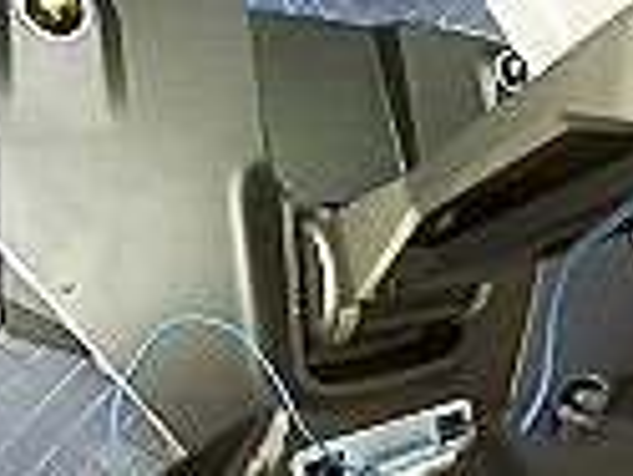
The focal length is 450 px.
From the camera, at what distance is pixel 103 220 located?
379mm

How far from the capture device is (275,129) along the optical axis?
499mm

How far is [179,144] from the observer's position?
16.47 inches

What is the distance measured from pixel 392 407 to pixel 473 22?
0.890m

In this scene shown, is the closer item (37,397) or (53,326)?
(53,326)

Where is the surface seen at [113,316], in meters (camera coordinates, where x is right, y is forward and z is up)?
(-0.160, 0.366, -0.063)

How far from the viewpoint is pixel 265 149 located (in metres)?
0.451

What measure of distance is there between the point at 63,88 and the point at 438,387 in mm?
452

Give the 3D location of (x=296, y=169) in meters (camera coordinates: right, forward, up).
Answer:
(-0.021, 0.491, 0.073)

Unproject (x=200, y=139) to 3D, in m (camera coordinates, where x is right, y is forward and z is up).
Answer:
(-0.107, 0.427, 0.091)

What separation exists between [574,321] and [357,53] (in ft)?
2.954

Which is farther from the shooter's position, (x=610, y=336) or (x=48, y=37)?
(x=610, y=336)

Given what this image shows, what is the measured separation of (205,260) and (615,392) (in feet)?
3.034

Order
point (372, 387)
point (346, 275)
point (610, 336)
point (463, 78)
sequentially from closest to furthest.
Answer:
point (346, 275) → point (372, 387) → point (463, 78) → point (610, 336)

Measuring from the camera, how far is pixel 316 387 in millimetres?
398

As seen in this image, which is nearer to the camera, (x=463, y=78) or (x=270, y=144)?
(x=270, y=144)

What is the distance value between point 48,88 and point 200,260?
18.3 centimetres

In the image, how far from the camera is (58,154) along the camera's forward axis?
14.77 inches

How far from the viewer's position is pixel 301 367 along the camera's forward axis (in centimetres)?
39.3

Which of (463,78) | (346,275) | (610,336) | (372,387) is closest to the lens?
(346,275)

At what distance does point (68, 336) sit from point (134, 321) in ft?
0.266

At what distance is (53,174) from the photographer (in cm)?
37.1

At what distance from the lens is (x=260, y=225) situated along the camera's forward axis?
415 millimetres
